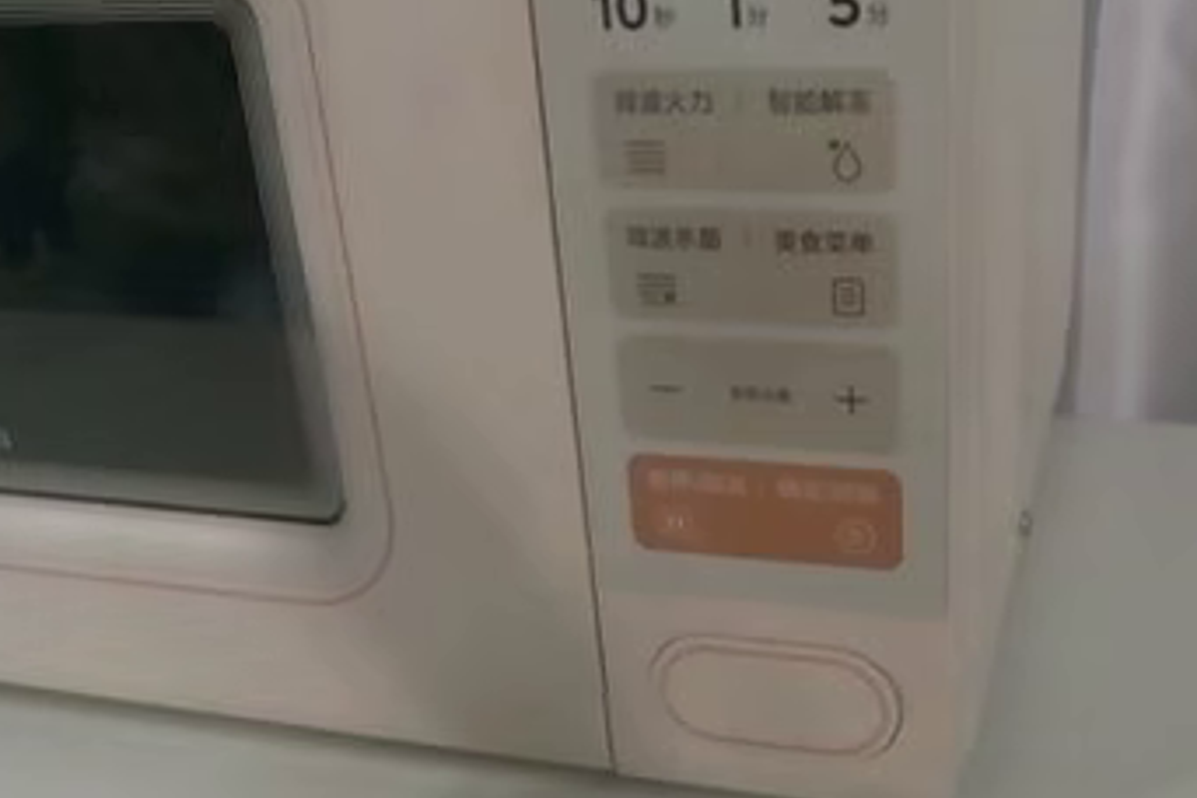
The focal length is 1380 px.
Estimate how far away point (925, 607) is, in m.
0.29
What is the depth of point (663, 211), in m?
0.27
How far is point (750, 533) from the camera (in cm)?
29.2
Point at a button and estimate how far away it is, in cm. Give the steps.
Position in the image: (768, 694)
Opposite edges: (658, 686), (902, 708)
Apparent size = sqrt((902 - 658)^2 + (708 - 686)^2) = 245 px
Physical size: about 5.6 cm
Depth = focal length * physical size / apparent size = 1380 * 5.6 / 245 = 31.5 cm
